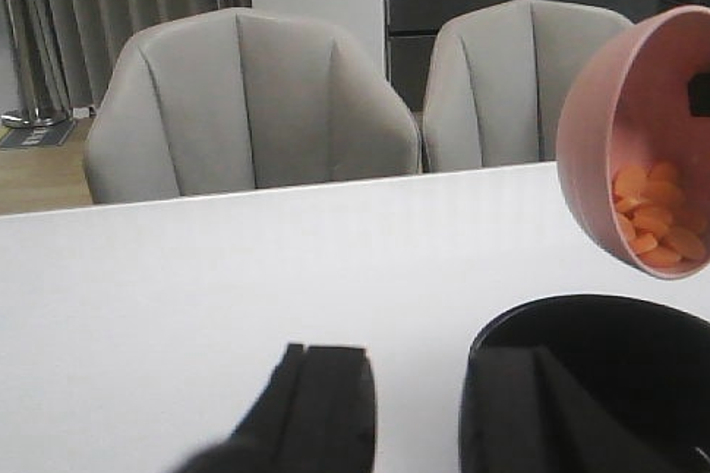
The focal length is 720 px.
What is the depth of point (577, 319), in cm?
47.9
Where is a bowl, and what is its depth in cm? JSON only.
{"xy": [639, 123], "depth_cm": 40.5}
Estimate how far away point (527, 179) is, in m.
0.912
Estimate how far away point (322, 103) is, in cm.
113.5
